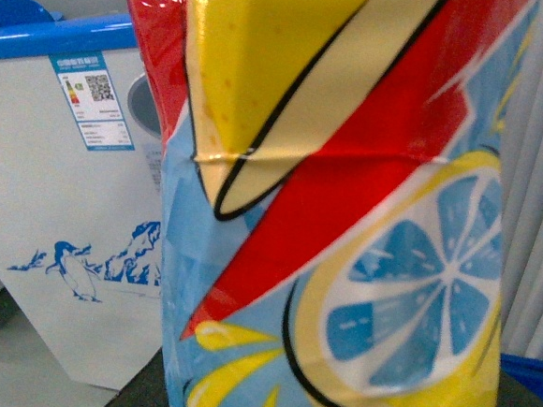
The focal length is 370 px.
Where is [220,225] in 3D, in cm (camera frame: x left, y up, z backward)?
(0.9, -0.4, -6.3)

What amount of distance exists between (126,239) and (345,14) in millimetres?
531

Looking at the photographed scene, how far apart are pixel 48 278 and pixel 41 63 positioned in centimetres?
37.6

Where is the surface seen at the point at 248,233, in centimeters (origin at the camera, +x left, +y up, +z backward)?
(0.4, -0.5, -6.1)

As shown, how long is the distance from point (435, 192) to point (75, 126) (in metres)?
0.463

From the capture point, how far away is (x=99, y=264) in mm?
577

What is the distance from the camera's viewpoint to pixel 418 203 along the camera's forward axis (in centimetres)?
6.2

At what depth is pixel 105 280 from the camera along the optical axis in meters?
0.597

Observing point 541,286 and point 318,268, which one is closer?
point 318,268

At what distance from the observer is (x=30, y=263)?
23.92 inches

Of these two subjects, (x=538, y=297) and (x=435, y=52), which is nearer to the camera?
(x=435, y=52)

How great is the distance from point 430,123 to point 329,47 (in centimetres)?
2.1

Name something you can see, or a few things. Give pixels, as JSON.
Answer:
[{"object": "fridge", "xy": [67, 205]}, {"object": "drink", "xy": [348, 205]}]

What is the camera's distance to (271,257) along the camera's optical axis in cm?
6.1

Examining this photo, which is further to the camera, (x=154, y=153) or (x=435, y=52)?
(x=154, y=153)

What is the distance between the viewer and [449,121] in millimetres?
63

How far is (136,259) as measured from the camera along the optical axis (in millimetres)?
556

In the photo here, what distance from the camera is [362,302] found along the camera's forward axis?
6.0 centimetres
